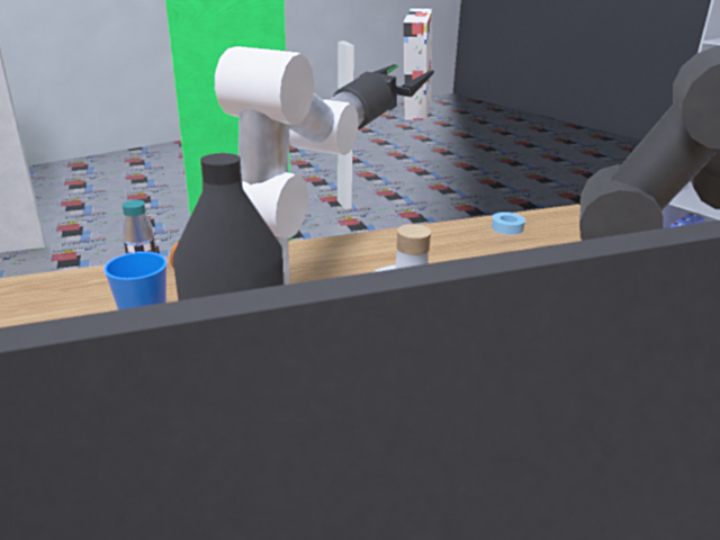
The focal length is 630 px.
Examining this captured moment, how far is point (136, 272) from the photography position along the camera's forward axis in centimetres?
82.5

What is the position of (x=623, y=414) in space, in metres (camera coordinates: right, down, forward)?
(0.173, 0.095, 0.409)

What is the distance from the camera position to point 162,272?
2.566 feet

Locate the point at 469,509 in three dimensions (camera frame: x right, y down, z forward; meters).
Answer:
(0.070, 0.152, 0.399)

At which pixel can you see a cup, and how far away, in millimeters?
(141,286), 765 millimeters

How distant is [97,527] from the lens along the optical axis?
0.304 metres

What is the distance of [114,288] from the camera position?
2.526 feet

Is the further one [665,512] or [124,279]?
[124,279]

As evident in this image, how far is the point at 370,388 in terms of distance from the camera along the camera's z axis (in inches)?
12.75

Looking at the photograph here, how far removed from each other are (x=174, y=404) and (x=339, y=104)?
70.0cm

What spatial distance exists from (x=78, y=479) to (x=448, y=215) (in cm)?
267.5

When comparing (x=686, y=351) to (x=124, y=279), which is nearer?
(x=686, y=351)

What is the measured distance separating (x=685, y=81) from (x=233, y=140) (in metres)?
1.985

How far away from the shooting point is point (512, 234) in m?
1.119

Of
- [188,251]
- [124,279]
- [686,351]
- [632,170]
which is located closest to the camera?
[686,351]

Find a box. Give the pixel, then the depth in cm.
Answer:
[417,61], 109.2 cm

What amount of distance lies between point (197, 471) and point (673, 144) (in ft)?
2.454

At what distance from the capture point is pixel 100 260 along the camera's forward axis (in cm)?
241.4

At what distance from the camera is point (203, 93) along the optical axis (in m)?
2.409
